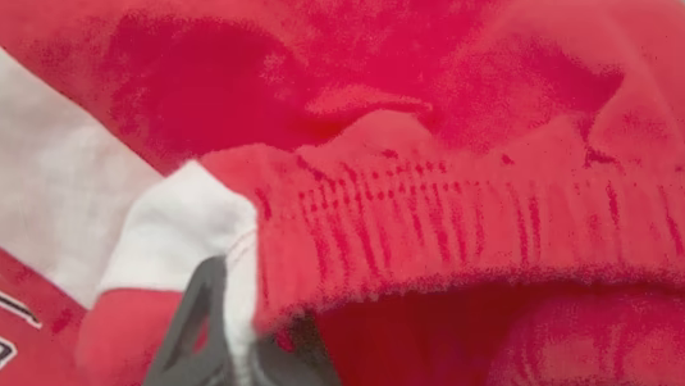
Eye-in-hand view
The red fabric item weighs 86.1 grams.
how far is it the point at <292, 22> to the point at <261, 7>
(in inches)
Answer: About 0.4 inches.
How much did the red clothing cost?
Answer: Can't tell from the photo.
Please compute the straight-line distance between the garment at pixel <418, 71> and the point at <174, 41>. (in inches)
Answer: About 2.4 inches.
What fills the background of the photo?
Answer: Red fabric with some white.
How far away does the point at <78, 122> sit from the point where this was shot in inches?
Answer: About 6.1 inches.
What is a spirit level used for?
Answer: It is used to check whether a surface is perfectly horizontal or vertical.
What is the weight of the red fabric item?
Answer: The red fabric item weighs 86.1 grams.
How far does the garment at pixel <418, 71> lie from the point of view of this shot in inches?
Answer: About 6.6 inches.
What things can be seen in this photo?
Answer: Red and white fabric with a gathered, stitched band, and dark gripper fingers at the bottom edge.
